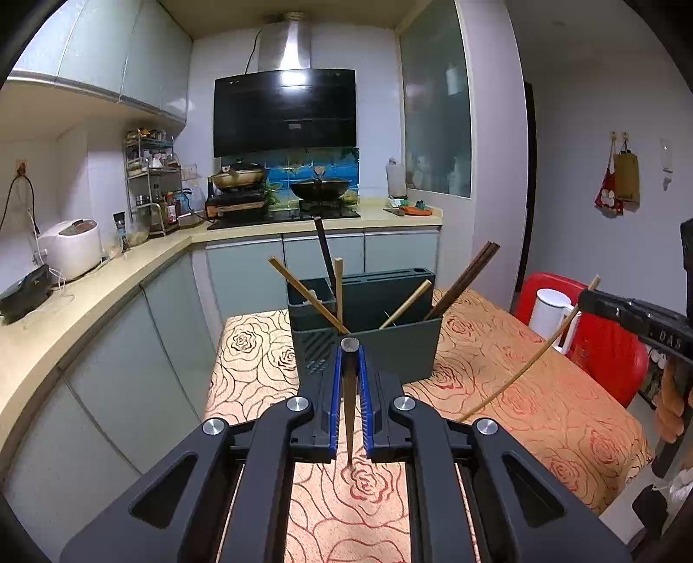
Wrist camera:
<question>What is the distance between the camera and the spot at (491, 488)? I need it in meters. Round it.</question>
<answer>Roughly 0.05 metres.</answer>
<question>Which is the closer of the two, the dark green utensil holder at (389, 347) or the spot at (257, 271)?</question>
<answer>The dark green utensil holder at (389, 347) sits closer.</answer>
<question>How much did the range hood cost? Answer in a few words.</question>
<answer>Can't tell from the photo.</answer>
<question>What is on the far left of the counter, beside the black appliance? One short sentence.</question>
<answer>It is a white kitchen appliance that looks like a rice cooker.</answer>
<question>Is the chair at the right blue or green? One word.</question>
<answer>Red</answer>
